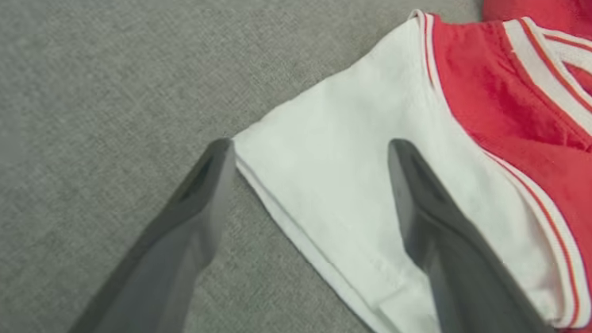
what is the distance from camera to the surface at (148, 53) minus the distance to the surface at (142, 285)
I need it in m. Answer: about 0.072 meters
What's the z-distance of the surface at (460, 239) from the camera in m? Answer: about 0.075 meters
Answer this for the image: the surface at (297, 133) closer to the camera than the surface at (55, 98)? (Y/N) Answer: N
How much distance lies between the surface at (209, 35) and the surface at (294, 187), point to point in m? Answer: about 0.070 meters
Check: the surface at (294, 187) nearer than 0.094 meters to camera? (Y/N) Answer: N
